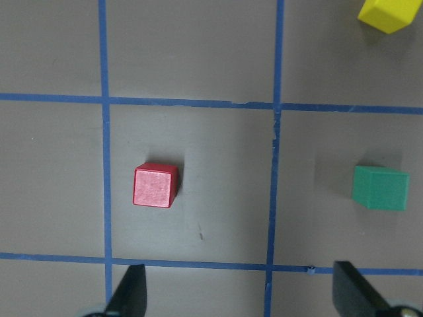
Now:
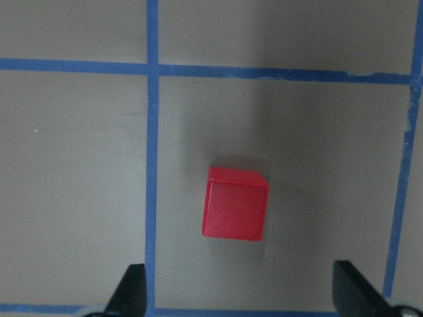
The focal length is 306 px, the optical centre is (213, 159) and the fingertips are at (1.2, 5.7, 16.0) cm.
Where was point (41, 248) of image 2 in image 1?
[36, 217]
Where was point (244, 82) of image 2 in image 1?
[164, 108]
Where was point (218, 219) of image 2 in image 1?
[142, 194]
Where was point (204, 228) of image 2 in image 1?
[133, 199]
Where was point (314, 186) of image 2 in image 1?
[212, 175]
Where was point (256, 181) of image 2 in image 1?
[167, 170]
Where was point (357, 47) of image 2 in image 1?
[236, 85]
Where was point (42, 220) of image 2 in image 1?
[36, 198]
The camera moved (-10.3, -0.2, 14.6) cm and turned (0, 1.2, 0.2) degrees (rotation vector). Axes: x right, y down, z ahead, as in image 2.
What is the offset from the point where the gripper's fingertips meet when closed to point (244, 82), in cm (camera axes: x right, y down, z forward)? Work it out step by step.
Same point in image 1: (164, 108)
Lens distortion: small
Without the rotation = (164, 108) rotated by (0, -1.2, -0.2) degrees = (157, 108)
Shift in x = 157 − 244 = -87 px
Pixels from centre = 157 − 213 = -56 px
Depth = (focal length × move right − pixels from centre × move ahead) ÷ shift = (306 × (-10.3) − (-56) × 14.6) ÷ (-87) = (-3151.8 − (-817.6)) ÷ (-87) = -2334.2 ÷ (-87) = 26.8 cm
Right of the camera = (x − centre x) × depth ÷ focal length = (244 − 213) × 26.8 ÷ 306 = 2.7 cm
Down from the camera = (y − centre y) × depth ÷ focal length = (82 − 159) × 26.8 ÷ 306 = -6.7 cm
From the fingertips = (right, down, depth) − fingertips = (2.7, -6.7, 26.8) − (1.2, 5.7, 16.0) = (1.5, -12.4, 10.8) cm
Is that point where the fingertips would close? no
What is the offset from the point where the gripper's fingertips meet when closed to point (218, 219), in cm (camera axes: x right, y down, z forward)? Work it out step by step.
Same point in image 1: (142, 194)
Lens distortion: small
Without the rotation = (142, 194) rotated by (0, -1.2, -0.2) degrees = (135, 194)
Shift in x = 135 − 218 = -83 px
Pixels from centre = 135 − 213 = -78 px
Depth = (focal length × move right − pixels from centre × move ahead) ÷ shift = (306 × (-10.3) − (-78) × 14.6) ÷ (-83) = (-3151.8 − (-1138.8)) ÷ (-83) = -2013 ÷ (-83) = 24.3 cm
Right of the camera = (x − centre x) × depth ÷ focal length = (218 − 213) × 24.3 ÷ 306 = 0.4 cm
Down from the camera = (y − centre y) × depth ÷ focal length = (219 − 159) × 24.3 ÷ 306 = 4.8 cm
From the fingertips = (right, down, depth) − fingertips = (0.4, 4.8, 24.3) − (1.2, 5.7, 16.0) = (-0.8, -0.9, 8.3) cm
Is that point where the fingertips would close? no
